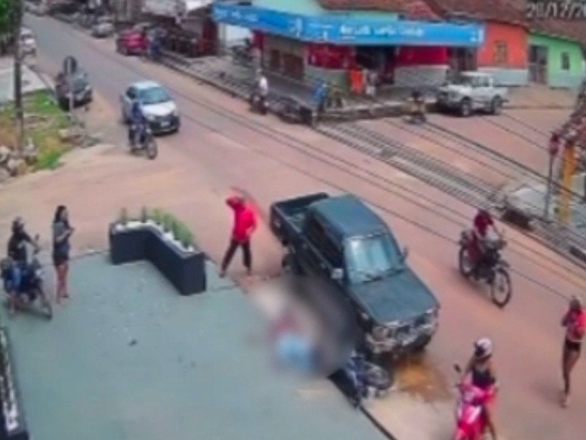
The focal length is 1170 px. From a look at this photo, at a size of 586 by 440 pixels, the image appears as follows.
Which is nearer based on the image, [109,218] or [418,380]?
[418,380]

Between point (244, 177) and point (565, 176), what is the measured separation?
20.2ft

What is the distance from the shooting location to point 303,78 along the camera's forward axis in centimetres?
3294

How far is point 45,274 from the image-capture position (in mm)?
16415

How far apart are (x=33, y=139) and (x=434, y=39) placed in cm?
1216

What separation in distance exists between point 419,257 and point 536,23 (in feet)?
70.0

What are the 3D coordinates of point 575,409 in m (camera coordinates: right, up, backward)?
(3.28, -2.20, -13.66)

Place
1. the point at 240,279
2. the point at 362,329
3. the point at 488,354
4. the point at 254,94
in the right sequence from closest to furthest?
the point at 488,354
the point at 362,329
the point at 240,279
the point at 254,94

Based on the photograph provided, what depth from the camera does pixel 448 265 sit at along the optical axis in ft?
60.3

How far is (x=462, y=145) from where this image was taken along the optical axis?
91.6 feet

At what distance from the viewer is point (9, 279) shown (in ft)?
48.0

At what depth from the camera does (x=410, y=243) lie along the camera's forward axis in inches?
764

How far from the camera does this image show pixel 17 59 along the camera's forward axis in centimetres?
2606

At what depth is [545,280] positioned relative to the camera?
1836 centimetres

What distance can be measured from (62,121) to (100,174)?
5.21 m

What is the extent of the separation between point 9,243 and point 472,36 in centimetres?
2021

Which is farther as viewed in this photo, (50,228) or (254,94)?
(254,94)

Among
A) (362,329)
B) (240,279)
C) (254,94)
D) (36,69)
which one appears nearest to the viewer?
(362,329)

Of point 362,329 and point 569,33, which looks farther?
point 569,33

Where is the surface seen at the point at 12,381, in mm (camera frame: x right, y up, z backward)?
(-2783, -1603, -11641)

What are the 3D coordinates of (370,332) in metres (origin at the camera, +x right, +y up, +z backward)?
(0.90, -1.31, -13.75)

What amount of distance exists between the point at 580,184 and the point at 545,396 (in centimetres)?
1016

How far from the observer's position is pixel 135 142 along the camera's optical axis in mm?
25167
